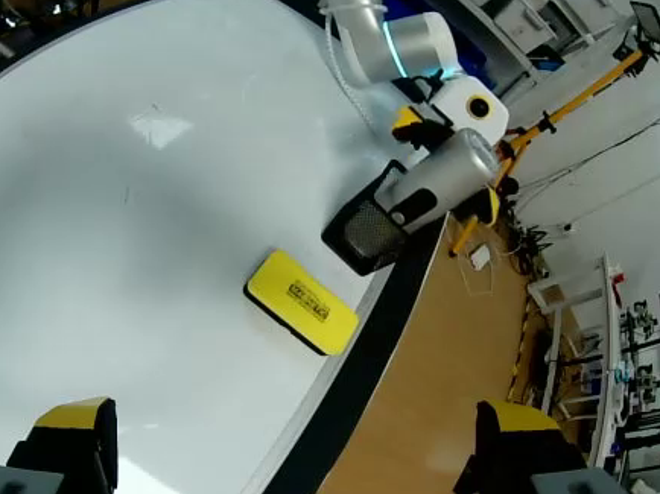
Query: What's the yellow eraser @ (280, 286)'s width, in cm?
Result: 5.3 cm.
